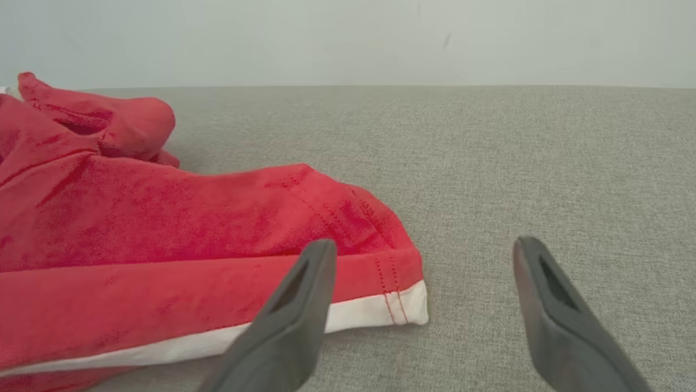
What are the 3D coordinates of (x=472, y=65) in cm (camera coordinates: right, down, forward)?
(15.8, -16.7, 56.7)

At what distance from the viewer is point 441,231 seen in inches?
9.07

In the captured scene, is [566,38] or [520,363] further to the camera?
[566,38]

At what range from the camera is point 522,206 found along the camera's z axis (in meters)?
0.233

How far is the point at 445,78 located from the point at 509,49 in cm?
8.9

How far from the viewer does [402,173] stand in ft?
0.927

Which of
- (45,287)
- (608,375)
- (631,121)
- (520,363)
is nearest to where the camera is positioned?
(608,375)

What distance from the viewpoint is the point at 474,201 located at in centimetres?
24.5

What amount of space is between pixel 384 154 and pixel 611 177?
0.479ft

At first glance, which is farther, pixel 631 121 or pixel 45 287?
pixel 631 121

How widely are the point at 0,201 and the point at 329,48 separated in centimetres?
47.1

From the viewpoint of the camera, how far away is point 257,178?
0.769 ft

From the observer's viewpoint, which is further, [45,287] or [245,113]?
[245,113]

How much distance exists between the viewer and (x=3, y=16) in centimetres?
81.1

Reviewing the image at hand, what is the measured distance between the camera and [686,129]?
0.911 ft

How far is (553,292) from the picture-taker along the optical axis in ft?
0.280

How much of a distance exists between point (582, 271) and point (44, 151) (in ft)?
0.809

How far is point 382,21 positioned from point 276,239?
0.448 meters

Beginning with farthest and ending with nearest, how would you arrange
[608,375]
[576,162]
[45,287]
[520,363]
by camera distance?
1. [576,162]
2. [45,287]
3. [520,363]
4. [608,375]

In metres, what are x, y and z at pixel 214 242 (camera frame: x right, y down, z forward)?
(-0.058, 0.021, 0.212)

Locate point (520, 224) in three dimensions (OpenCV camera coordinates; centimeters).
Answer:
(9.0, 1.4, 22.2)

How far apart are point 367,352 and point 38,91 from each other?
8.84 inches

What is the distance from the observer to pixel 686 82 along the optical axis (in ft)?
1.554
